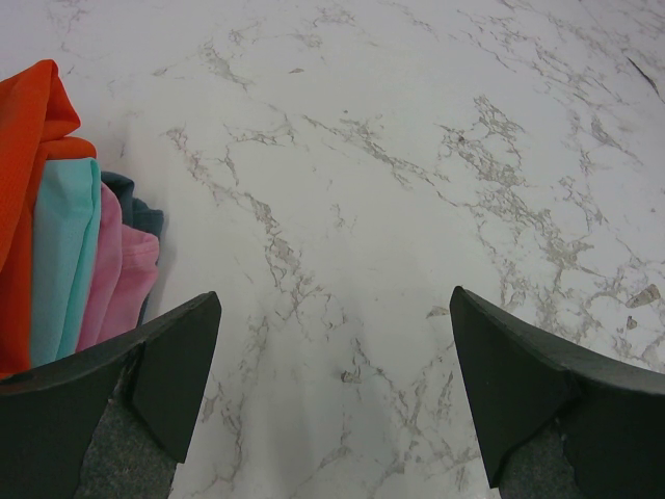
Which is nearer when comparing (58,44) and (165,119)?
(165,119)

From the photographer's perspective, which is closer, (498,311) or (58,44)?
(498,311)

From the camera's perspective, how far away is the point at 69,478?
0.069m

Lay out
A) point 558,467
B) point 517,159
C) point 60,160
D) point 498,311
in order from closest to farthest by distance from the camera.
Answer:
point 558,467, point 498,311, point 60,160, point 517,159

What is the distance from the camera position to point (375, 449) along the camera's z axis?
7.66 inches

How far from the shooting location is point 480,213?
0.267m

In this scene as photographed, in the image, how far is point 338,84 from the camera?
32.7 cm

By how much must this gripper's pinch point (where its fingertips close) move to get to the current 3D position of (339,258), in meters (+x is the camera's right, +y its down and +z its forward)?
(0.002, -0.014, 0.097)

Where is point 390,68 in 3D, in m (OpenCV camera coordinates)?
(0.043, -0.153, 0.340)

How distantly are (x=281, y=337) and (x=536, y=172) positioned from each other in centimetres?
21.0

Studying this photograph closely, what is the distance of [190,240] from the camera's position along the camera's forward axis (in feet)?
0.819

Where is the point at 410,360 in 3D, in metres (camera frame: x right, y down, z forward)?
(0.039, 0.058, 0.217)

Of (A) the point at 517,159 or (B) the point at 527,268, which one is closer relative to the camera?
(B) the point at 527,268

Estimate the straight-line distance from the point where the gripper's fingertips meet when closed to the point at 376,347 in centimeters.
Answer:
8.1

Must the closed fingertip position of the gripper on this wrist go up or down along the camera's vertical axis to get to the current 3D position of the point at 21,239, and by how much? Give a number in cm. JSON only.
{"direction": "up", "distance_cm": 2.3}

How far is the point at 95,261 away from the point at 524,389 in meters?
0.186

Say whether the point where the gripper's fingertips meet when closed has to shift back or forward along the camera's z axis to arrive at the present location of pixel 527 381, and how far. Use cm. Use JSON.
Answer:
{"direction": "back", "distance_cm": 5.9}

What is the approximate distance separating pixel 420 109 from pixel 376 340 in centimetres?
18.9

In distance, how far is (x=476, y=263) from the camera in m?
0.248

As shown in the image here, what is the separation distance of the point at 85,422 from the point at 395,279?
0.616 ft

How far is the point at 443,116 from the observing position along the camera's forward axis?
312 millimetres

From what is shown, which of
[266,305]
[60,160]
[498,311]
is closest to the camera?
[498,311]

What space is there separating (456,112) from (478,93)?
1.26 inches

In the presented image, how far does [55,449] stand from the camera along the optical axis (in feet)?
0.208

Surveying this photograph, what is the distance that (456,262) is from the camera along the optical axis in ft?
0.814

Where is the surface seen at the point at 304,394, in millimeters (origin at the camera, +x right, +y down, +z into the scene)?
(-17, 73, 206)

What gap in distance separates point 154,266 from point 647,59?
437 millimetres
